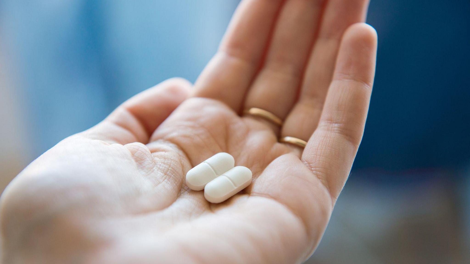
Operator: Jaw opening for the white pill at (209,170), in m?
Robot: 0.007 meters wide.
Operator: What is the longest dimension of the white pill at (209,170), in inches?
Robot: About 0.7 inches.
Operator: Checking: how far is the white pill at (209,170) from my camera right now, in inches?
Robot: The depth is 6.5 inches.
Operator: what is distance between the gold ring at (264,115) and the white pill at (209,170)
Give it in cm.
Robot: ~4.4 centimeters
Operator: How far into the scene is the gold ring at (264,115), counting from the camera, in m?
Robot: Approximately 0.198 meters.
